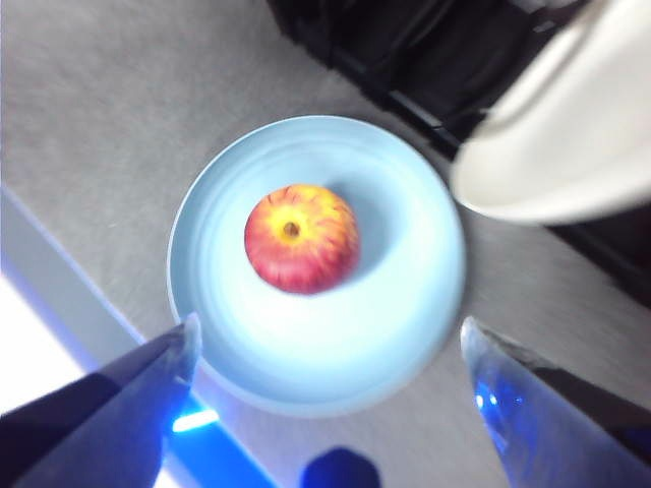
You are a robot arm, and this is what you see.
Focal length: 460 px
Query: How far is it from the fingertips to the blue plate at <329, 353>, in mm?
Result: 184 millimetres
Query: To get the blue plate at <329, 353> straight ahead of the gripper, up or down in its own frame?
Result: Down
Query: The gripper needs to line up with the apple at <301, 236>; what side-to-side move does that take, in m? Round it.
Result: Left: 0.02 metres
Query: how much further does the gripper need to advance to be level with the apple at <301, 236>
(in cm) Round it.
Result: 12 centimetres
